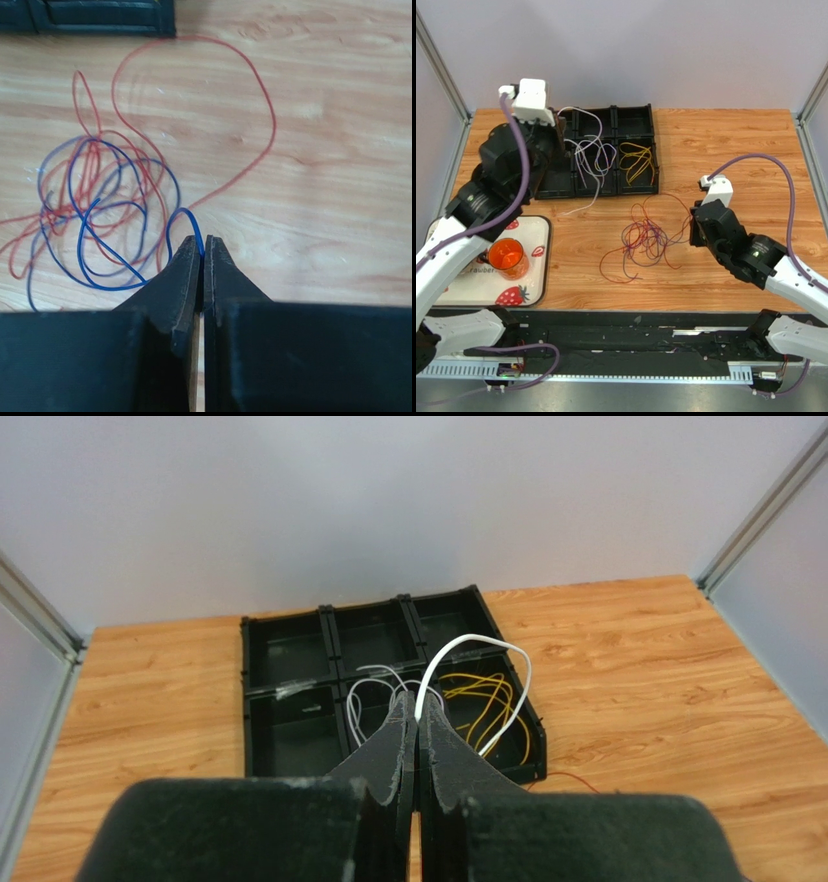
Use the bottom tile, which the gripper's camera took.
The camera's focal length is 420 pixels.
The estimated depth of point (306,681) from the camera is 539 millimeters.
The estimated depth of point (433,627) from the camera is 722 millimeters.
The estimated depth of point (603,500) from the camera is 670 millimeters.
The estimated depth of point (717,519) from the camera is 755 millimeters.
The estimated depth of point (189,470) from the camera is 506 millimeters.
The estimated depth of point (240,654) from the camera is 660 millimeters.
